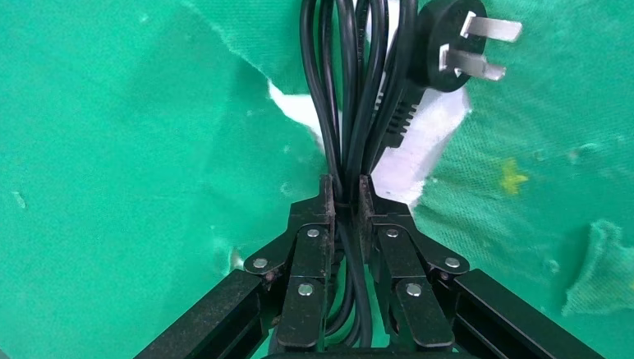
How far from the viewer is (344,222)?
0.167 metres

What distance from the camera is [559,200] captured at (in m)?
0.191

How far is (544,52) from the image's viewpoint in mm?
182

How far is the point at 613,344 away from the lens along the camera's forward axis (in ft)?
0.641

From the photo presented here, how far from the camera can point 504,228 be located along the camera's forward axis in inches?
8.02

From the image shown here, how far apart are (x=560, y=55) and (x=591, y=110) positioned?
0.033m

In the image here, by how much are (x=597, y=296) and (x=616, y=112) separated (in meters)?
0.101

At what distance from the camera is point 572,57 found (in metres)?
0.178

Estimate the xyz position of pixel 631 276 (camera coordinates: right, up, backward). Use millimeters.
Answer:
(169, -52, -186)

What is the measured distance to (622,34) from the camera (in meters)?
0.171

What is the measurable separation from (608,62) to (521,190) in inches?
2.96

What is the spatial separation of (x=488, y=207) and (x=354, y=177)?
0.094 m

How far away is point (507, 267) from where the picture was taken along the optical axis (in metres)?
0.207

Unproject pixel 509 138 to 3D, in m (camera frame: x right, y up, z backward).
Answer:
(0.106, 0.023, -0.194)
